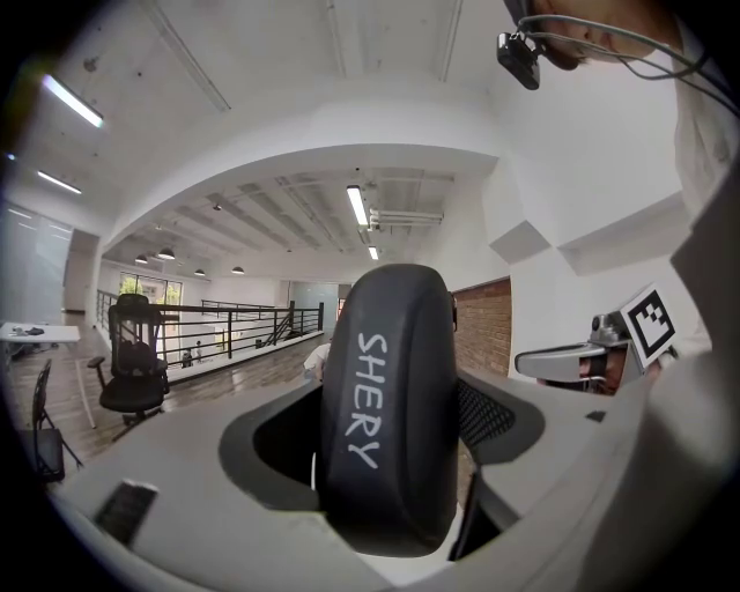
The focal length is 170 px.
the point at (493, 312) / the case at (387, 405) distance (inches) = 70.7
